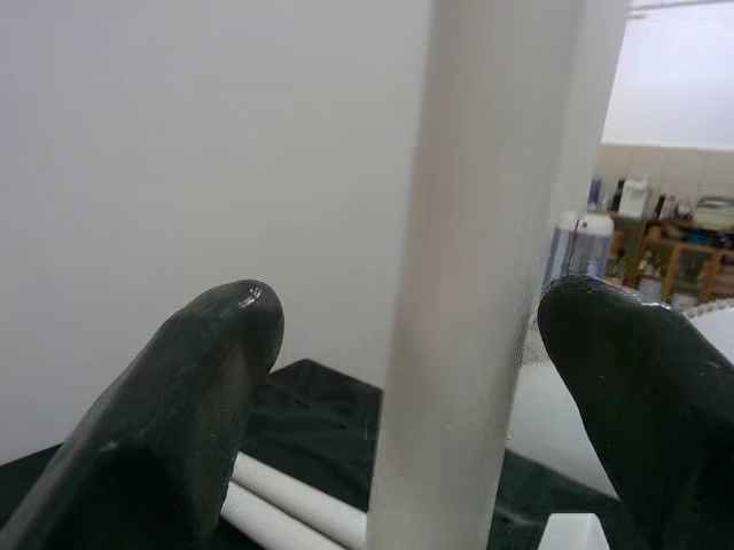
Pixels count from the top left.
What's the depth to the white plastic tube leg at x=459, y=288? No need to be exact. about 9 cm
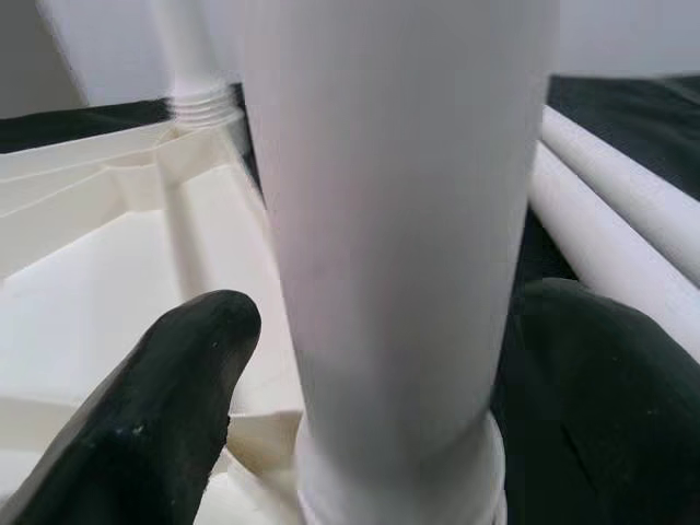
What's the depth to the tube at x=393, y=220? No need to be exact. about 6 cm
